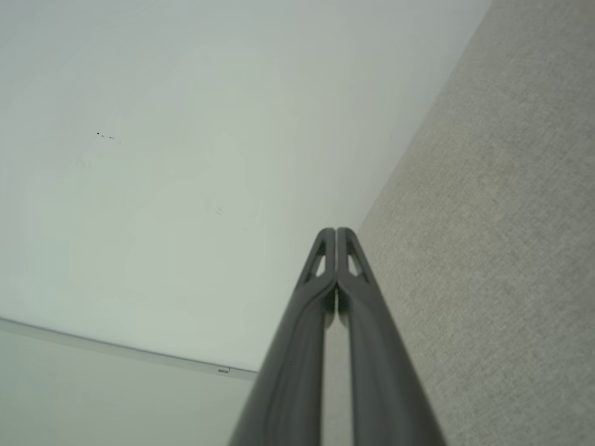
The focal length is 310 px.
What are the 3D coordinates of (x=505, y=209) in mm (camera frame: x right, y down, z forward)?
(135, -9, 183)

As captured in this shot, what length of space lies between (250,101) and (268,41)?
109 millimetres

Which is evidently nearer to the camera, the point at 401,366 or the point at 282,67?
the point at 401,366

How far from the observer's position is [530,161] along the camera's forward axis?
177mm

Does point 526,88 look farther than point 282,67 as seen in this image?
No

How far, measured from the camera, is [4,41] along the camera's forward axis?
578 millimetres

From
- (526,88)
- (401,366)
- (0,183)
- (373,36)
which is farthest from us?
(0,183)

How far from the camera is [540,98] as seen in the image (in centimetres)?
18.5

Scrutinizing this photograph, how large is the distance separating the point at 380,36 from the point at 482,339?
518 millimetres

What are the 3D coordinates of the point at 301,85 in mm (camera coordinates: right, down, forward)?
(8, -255, 562)

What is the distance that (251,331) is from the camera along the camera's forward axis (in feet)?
3.136

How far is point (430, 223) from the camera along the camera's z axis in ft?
0.859

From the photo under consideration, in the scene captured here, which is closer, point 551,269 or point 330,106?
point 551,269

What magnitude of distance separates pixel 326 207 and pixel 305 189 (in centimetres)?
6.4

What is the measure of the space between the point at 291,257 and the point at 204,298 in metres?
0.293

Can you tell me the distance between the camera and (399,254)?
11.75 inches

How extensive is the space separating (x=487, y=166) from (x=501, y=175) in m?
0.019

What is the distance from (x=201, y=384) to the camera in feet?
3.564

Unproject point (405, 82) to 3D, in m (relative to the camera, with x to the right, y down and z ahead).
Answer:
(0.199, -0.261, 0.540)

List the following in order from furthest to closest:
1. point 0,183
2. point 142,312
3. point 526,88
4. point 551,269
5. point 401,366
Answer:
point 142,312
point 0,183
point 526,88
point 551,269
point 401,366

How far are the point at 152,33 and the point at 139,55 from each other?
0.048 meters

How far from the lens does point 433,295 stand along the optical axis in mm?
227

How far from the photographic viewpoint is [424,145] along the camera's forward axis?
0.330 metres
